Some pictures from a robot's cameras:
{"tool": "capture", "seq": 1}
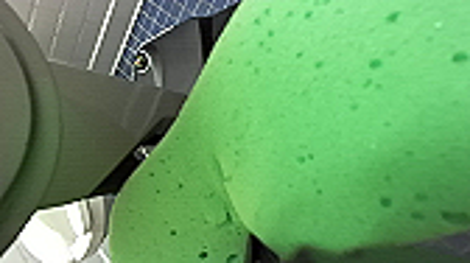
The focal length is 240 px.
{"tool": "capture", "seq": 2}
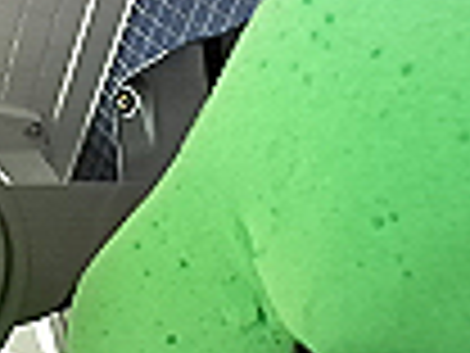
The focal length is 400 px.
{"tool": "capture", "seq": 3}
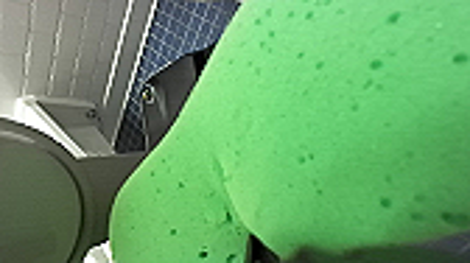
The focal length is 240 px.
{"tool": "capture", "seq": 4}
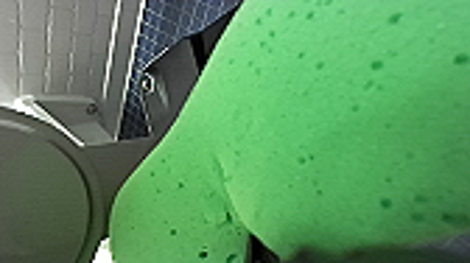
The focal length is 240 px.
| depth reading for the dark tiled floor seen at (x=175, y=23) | 92.6 centimetres |
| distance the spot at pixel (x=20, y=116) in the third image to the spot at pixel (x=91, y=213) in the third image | 108.5 centimetres |
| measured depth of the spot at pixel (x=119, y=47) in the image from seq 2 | 112.5 centimetres |
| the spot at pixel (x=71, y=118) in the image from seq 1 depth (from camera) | 11.9 centimetres |
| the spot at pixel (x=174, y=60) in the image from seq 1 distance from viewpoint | 56.3 centimetres |
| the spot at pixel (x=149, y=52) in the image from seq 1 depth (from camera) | 59.6 centimetres |
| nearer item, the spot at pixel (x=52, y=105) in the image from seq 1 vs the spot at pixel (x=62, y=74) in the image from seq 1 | the spot at pixel (x=52, y=105) in the image from seq 1 |
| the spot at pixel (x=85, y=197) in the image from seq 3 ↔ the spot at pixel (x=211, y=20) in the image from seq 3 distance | 84.6 centimetres |
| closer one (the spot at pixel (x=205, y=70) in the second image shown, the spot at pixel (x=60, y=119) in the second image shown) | the spot at pixel (x=205, y=70) in the second image shown |
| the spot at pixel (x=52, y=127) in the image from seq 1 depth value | 9.7 centimetres |
